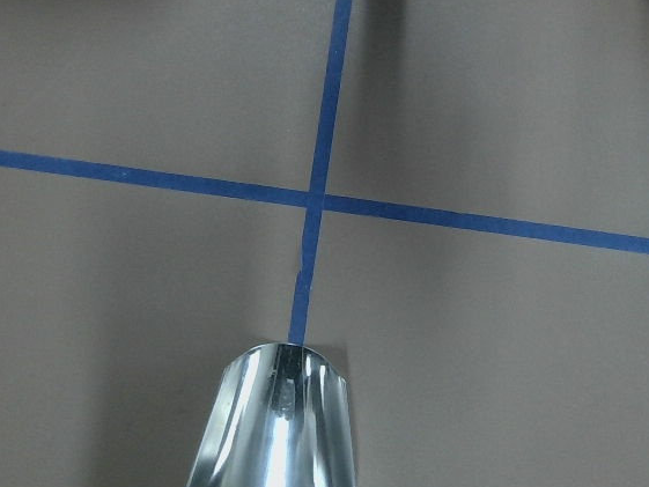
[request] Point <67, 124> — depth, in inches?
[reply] 13.1 in.
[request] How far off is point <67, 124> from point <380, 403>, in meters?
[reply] Around 0.260 m, point to point.
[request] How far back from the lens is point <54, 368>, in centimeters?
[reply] I'd estimate 33.0 cm.
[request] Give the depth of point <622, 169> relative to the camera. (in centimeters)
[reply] 33.8 cm, roughly.
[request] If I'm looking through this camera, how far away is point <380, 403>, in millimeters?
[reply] 333 mm, roughly.
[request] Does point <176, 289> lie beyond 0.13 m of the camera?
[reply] yes
